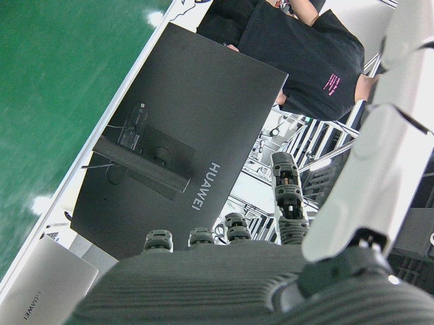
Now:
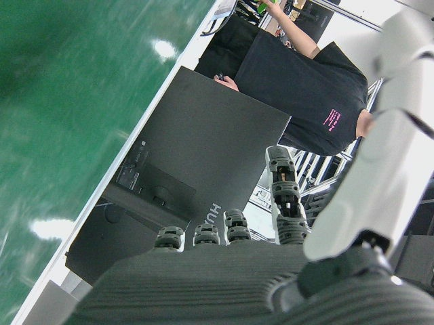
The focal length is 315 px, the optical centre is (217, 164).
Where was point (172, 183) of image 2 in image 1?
[172, 144]
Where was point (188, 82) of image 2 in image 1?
[185, 42]
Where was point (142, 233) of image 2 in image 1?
[144, 195]
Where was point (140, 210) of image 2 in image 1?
[141, 168]
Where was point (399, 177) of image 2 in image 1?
on the gripper
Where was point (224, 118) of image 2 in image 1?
[222, 78]
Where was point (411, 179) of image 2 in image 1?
on the gripper
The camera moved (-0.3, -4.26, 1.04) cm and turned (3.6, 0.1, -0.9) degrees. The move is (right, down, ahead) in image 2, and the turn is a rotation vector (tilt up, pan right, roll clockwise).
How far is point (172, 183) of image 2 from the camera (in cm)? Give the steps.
Match in image 1: (172, 144)
Lens distortion: small
Corrected for the turn = (172, 144) rotated by (-3.6, -0.1, 0.9) degrees = (172, 163)
Shift in y = 163 - 183 = -20 px
Pixels from centre = 163 - 164 = -1 px
Depth = (focal length · move down - pixels from centre · move ahead) / shift = (315 · (-4.26) - (-1) · 1.04) / (-20) = (-1341.9 - (-1.04)) / (-20) = -1340.86 / (-20) = 67.0 cm
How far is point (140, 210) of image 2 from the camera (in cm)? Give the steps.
Match in image 1: (141, 168)
Lens distortion: small
Corrected for the turn = (141, 168) rotated by (-3.6, -0.1, 0.9) degrees = (140, 187)
Shift in y = 187 - 210 = -23 px
Pixels from centre = 187 - 164 = 23 px
Depth = (focal length · move down - pixels from centre · move ahead) / shift = (315 · (-4.26) - 23 · 1.04) / (-23) = (-1341.9 - 23.92) / (-23) = -1365.82 / (-23) = 59.4 cm
